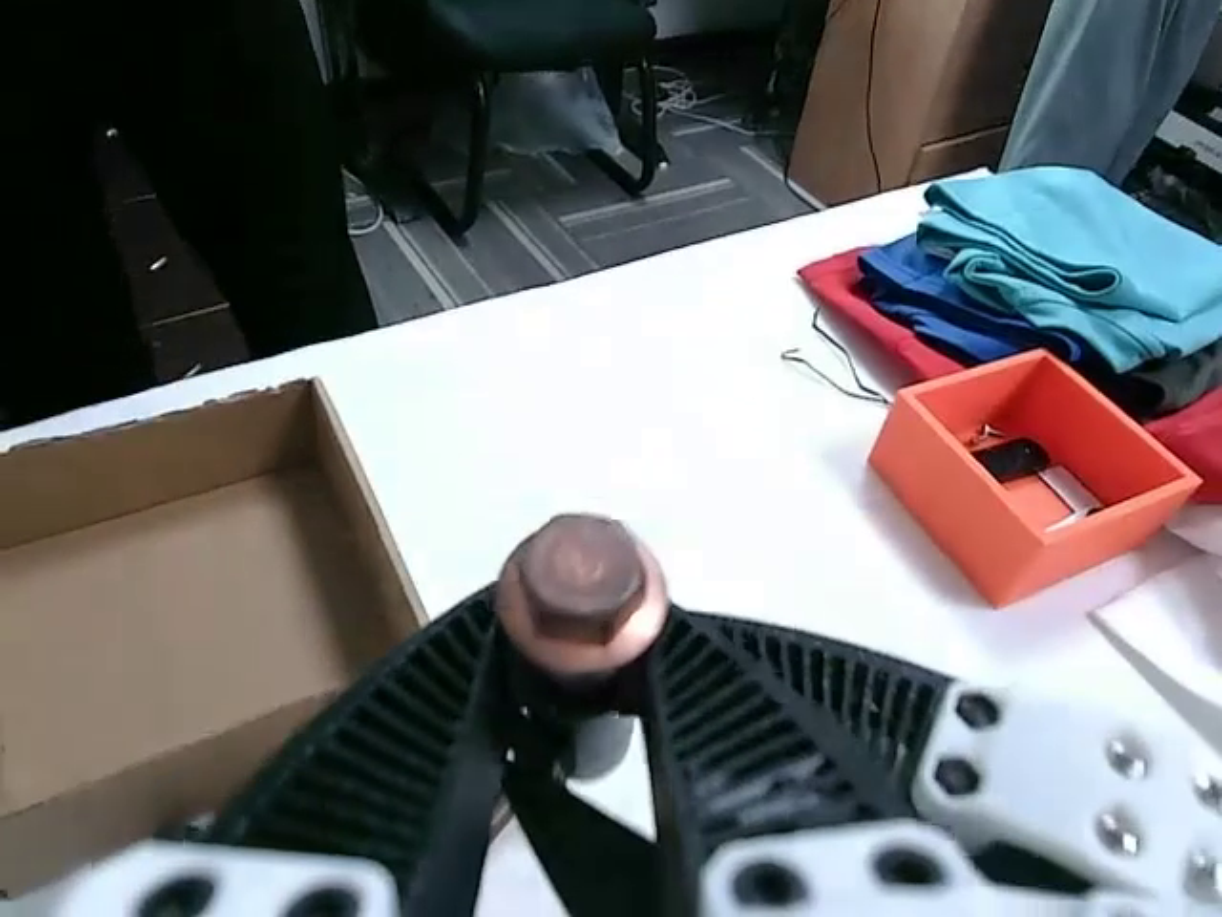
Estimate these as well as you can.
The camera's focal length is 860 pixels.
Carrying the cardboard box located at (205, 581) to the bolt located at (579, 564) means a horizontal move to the right in the frame.
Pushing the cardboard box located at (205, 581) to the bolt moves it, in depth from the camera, closer
